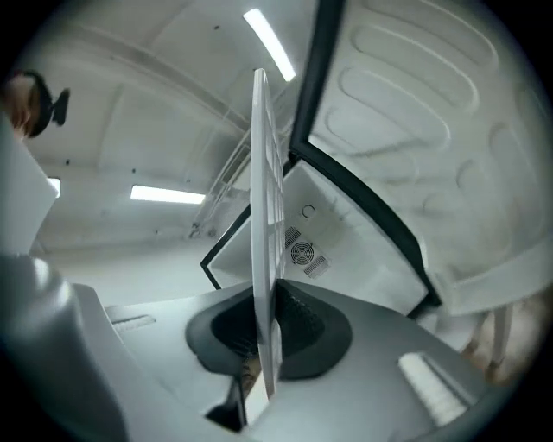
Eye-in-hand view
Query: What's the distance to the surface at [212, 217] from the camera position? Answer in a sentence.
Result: That's 316 cm.
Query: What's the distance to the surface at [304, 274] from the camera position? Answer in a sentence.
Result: That's 45 cm.
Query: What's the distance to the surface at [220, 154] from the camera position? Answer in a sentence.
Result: That's 239 cm.
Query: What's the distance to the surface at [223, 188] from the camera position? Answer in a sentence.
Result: That's 276 cm.
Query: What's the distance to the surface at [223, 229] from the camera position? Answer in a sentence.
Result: That's 343 cm.
